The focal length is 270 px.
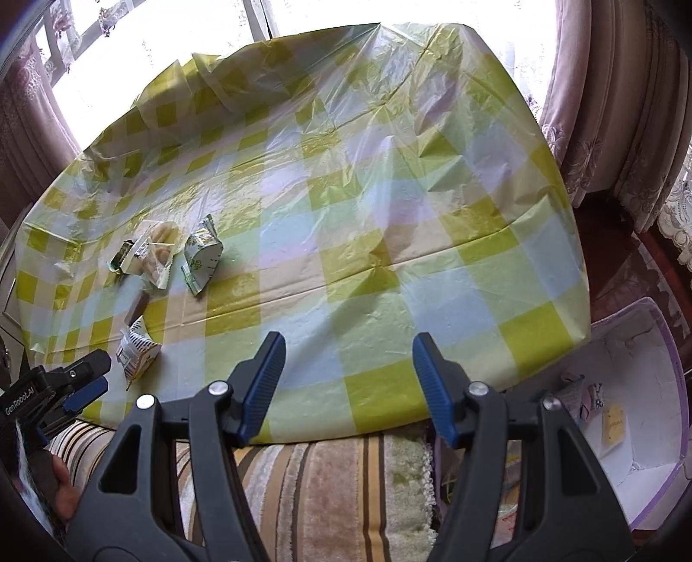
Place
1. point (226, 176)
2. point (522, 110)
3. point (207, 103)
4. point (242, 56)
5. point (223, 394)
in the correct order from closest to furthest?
point (223, 394) → point (522, 110) → point (226, 176) → point (242, 56) → point (207, 103)

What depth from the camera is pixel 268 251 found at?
0.241m

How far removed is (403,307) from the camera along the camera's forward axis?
0.612ft

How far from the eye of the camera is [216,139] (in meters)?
0.458

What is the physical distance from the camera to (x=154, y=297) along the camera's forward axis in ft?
0.769

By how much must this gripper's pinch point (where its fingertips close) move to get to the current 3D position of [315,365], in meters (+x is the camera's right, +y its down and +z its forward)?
(-0.024, 0.029, 0.043)

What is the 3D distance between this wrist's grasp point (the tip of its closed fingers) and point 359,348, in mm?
49

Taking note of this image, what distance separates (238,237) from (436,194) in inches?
8.07

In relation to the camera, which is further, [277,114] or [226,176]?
[277,114]

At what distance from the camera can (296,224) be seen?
25.4 cm

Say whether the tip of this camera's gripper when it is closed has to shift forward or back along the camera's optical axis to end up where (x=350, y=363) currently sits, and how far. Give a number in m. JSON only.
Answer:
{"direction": "forward", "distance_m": 0.041}

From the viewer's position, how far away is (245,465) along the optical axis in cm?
12.1

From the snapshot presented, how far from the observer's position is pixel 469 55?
19.6 cm

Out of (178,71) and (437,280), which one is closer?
(437,280)

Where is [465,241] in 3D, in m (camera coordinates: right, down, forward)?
(0.097, -0.023, 0.209)

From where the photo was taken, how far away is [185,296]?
227 millimetres

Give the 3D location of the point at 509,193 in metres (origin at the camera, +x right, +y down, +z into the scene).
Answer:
(0.143, -0.068, 0.200)

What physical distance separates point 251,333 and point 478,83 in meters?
0.320

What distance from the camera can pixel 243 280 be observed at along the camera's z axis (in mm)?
226

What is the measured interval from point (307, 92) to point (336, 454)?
1.748ft

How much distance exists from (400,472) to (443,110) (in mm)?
330

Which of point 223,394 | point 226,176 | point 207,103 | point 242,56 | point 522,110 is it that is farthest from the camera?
point 207,103

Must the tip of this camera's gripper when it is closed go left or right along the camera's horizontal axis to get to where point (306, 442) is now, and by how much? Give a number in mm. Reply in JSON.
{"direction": "left", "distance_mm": 29}

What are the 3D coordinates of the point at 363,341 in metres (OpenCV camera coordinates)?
(0.009, 0.049, 0.177)

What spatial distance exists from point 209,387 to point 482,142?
10.91 inches

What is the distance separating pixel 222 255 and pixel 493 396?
25.7 centimetres
